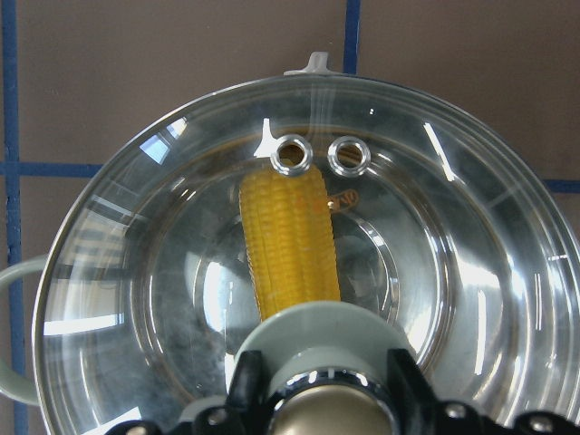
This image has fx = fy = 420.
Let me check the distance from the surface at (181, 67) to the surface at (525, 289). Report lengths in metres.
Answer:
Roughly 0.257 m.
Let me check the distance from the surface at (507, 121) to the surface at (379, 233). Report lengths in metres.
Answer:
Roughly 0.140 m.
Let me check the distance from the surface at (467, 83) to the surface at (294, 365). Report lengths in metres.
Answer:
Roughly 0.261 m.
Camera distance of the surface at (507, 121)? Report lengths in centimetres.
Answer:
Roughly 31.5 cm.
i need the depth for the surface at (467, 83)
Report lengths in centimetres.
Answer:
Roughly 31.1 cm.
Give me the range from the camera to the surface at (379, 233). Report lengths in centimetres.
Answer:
Roughly 27.2 cm.
